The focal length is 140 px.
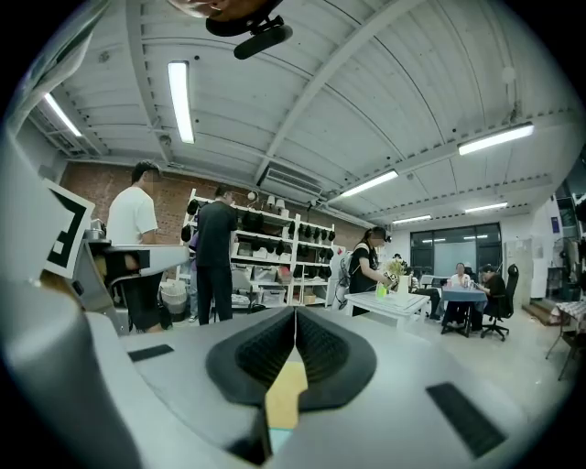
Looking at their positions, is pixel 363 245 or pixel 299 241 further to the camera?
pixel 299 241

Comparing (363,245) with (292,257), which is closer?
(363,245)

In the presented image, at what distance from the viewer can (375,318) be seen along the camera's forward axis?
3.487 ft

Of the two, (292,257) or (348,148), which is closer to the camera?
(348,148)

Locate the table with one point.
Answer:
[286,398]

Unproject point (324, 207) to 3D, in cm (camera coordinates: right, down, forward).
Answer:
(82.8, -87.5, 382.5)

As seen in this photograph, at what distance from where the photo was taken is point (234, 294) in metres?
1.949

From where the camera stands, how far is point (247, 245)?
7.832 ft

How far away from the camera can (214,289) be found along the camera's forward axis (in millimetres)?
1239

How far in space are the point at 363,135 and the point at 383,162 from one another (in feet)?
2.625

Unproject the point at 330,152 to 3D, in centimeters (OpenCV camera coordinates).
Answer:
(61.8, -152.9, 219.9)

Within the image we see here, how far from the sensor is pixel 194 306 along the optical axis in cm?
170.5

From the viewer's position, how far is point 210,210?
1240 millimetres

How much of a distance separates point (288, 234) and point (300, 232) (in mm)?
260

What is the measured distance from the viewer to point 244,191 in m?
3.082

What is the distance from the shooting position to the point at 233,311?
2208 mm

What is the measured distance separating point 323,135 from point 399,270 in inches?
82.95

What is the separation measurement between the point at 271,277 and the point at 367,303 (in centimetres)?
187.1
